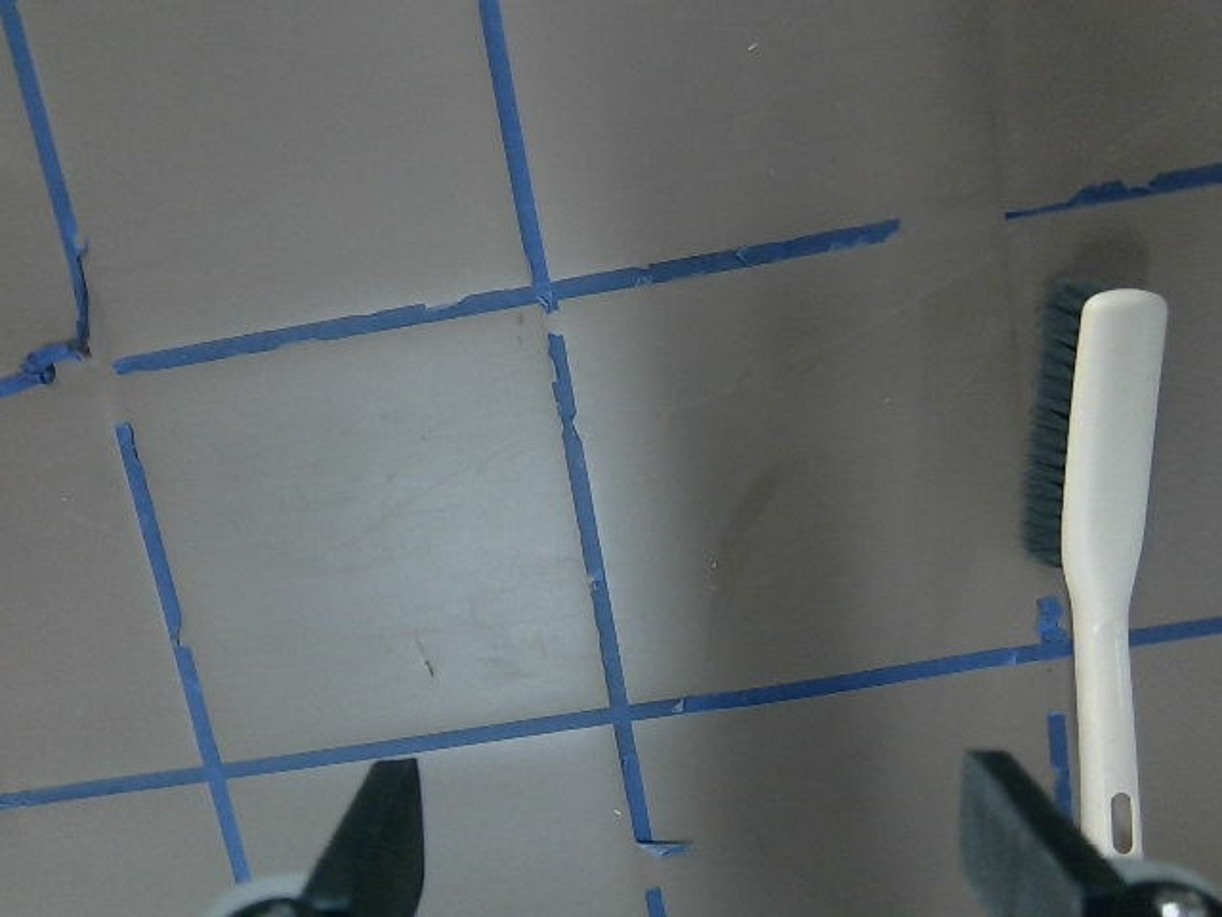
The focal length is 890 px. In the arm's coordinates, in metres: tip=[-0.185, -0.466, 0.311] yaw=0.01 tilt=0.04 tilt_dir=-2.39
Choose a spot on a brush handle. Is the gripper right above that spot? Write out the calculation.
Brush handle: pixel (1117, 362)
Where the gripper would land: (659, 486)
Offset right in the image: about 0.210 m
Offset up in the image: about 0.065 m
Image right, in the arm's axes = (cos(yaw), sin(yaw)) = (cos(0.01), sin(0.01)) = (1.000, 0.010)
Image up, in the arm's axes = (-sin(yaw), cos(yaw)) = (-0.010, 1.000)
Move = offset right * image right + offset up * image up = 0.210 * (1.000, 0.010) + 0.065 * (-0.010, 1.000) = (0.209, 0.067) m
New position = tip + move = (-0.185, -0.466) + (0.209, 0.067) = (0.024, -0.399) m
Length of the move = sqrt(0.209^2 + 0.067^2) = 0.219 m
Lined up (within 0.02 m)? 0.219 >= 0.02, so no
